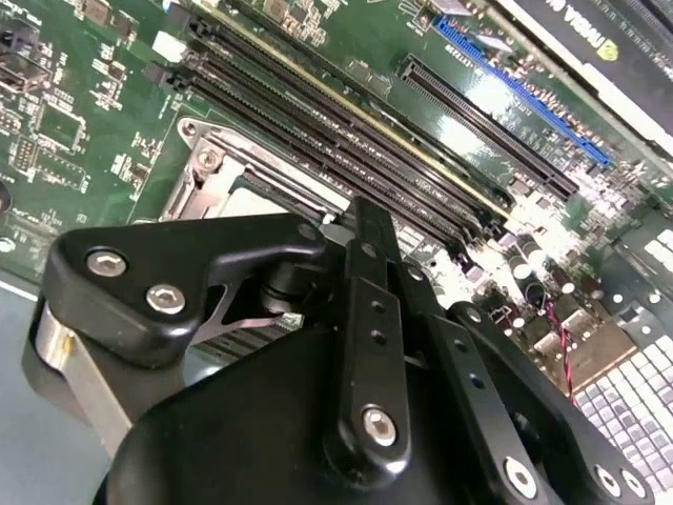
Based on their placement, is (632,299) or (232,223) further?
(632,299)

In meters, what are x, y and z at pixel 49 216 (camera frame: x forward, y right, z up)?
(0.192, -0.132, 0.016)

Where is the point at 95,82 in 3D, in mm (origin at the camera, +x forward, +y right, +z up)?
(161, -93, 65)

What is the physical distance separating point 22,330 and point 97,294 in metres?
0.170

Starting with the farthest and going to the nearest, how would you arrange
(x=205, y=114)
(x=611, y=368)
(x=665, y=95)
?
(x=611, y=368), (x=205, y=114), (x=665, y=95)

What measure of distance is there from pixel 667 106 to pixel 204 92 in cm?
14.3

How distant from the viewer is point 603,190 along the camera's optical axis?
18.2cm

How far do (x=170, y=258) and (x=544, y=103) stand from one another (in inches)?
5.55

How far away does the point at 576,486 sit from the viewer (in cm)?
7.5

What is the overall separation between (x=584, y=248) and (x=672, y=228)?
3.4cm

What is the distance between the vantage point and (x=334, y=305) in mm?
96

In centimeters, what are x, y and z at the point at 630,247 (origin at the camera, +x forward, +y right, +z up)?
(18.9, 13.5, 0.1)

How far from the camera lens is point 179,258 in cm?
8.2

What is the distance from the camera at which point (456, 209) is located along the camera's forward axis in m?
0.186

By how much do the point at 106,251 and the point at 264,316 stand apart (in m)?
0.043

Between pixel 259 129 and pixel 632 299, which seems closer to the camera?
pixel 259 129

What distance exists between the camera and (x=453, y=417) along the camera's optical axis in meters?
0.075

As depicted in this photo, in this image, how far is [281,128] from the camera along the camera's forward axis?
166 mm

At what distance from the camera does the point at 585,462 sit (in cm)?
7.7

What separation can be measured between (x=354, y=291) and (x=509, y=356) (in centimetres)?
4.5

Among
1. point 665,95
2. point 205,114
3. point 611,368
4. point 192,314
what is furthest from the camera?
point 611,368

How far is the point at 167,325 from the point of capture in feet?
0.223

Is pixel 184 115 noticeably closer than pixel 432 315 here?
No
